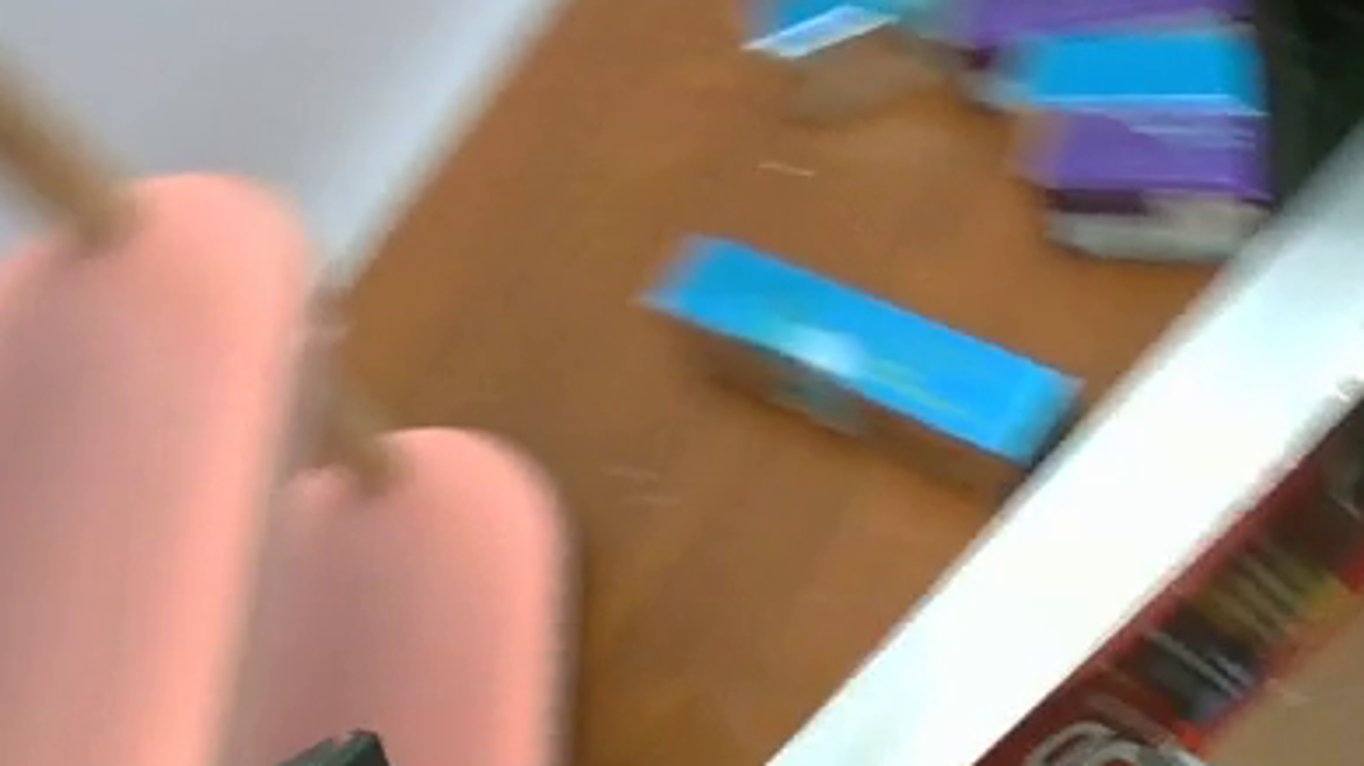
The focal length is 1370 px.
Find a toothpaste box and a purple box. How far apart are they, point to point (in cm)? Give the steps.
Toothpaste box: at (813, 344), depth ≈ 53.7 cm
Purple box: at (1138, 187), depth ≈ 52.4 cm
Offset across the image ≈ 13.8 cm
Depth offset = 53.7 − 52.4 = 1.3 cm
Distance = √(offset across the image² + depth offset²) = √(13.8² + 1.3²) = 13.9 cm
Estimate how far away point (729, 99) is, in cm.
70.2
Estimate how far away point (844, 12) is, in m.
0.638
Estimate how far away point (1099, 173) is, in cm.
53.0
